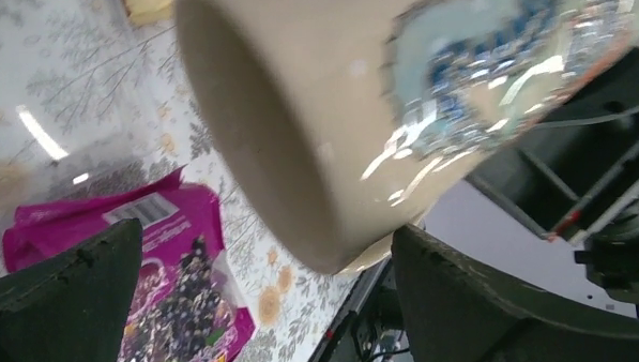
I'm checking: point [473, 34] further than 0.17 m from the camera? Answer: No.
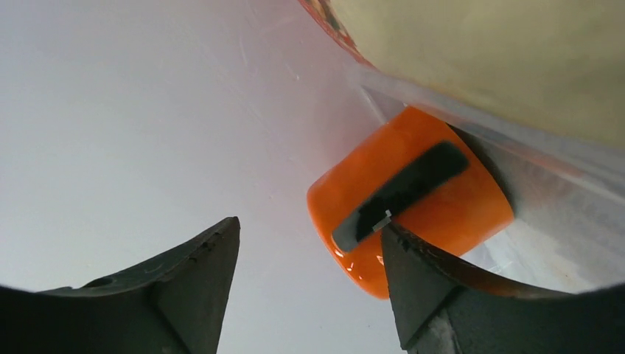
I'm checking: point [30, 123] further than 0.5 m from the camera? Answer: No.
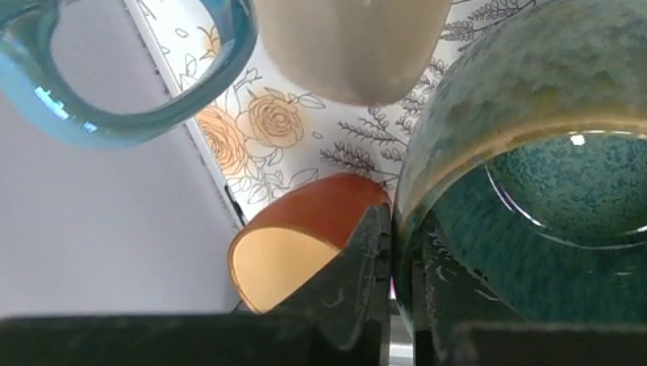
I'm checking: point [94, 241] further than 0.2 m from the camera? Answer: Yes.
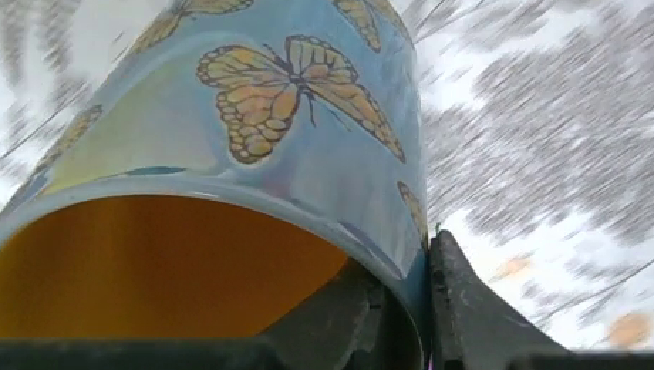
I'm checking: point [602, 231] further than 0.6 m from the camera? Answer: No.
